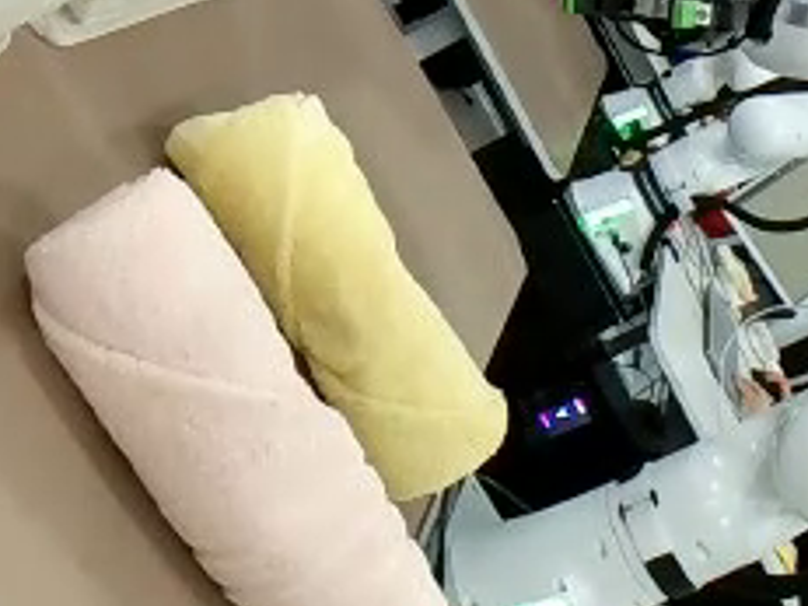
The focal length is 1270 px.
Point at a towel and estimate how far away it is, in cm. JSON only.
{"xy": [152, 317], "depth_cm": 43.3}
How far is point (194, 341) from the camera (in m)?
0.439
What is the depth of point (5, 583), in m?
0.381
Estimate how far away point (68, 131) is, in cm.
52.4
